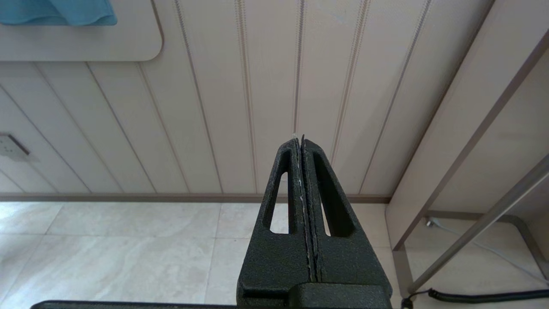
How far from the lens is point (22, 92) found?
677mm

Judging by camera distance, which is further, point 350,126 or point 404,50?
point 350,126

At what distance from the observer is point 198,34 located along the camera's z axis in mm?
567

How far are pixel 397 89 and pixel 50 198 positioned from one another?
1.20 meters

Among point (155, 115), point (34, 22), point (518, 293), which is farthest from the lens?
point (518, 293)

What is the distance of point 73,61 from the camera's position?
0.60 m

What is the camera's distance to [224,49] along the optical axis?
590mm

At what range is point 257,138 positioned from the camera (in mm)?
782

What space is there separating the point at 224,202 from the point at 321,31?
650mm

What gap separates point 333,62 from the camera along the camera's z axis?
61.0 cm

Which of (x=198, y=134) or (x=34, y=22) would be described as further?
(x=198, y=134)

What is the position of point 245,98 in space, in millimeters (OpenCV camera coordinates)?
(-75, -145, 683)

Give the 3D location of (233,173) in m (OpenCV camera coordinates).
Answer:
(-0.133, 0.047, 0.890)

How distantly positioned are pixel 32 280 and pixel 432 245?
1.24m

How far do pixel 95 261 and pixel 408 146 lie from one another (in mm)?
1001

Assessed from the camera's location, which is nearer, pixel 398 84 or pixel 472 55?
pixel 472 55

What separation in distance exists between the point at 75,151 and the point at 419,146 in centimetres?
97.9

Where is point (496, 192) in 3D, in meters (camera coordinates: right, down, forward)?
(0.661, 0.103, 0.841)

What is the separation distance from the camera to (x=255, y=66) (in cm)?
62.0

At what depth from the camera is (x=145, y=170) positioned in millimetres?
885

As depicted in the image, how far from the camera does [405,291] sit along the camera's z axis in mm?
804

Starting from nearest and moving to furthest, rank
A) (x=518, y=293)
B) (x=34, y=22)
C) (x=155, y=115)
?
(x=34, y=22), (x=155, y=115), (x=518, y=293)

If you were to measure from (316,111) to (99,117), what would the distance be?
22.23 inches
